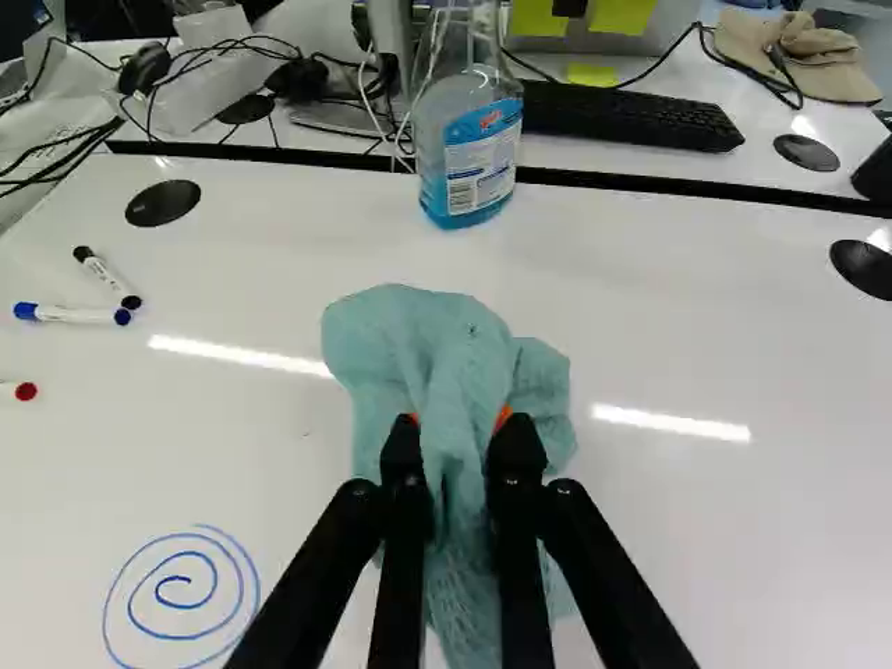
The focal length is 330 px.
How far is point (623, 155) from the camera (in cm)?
44.5
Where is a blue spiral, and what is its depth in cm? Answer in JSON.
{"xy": [197, 634], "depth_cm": 19.7}
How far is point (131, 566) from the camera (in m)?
0.215
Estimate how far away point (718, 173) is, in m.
0.424
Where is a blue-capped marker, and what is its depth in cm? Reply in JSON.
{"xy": [101, 317], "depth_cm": 30.5}
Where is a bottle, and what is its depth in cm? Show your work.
Location: (466, 112)
Opposite edges: (411, 114), (520, 114)
Apparent size = 520 - 411 = 109 px
Physical size ≈ 10.1 cm
Distance = focal length · physical size / apparent size = 330 · 10.1 / 109 = 30.6 cm
